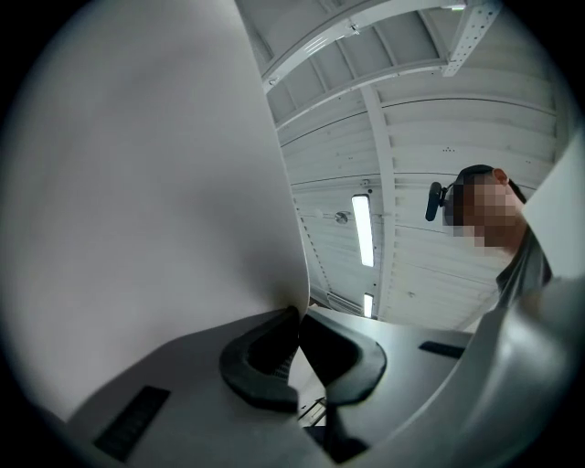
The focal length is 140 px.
Q: What's the camera depth reading for the spot at x=360, y=290?
1: 5.54 meters
2: 1.28 meters
3: 2.66 meters
4: 11.51 meters
A: 3
Q: What's the camera depth reading for the spot at x=322, y=127?
1: 2.35 meters
2: 3.98 meters
3: 1.38 meters
4: 6.74 meters
A: 3
Q: What's the camera depth reading for the spot at x=419, y=265?
1: 2.26 meters
2: 1.48 meters
A: 2
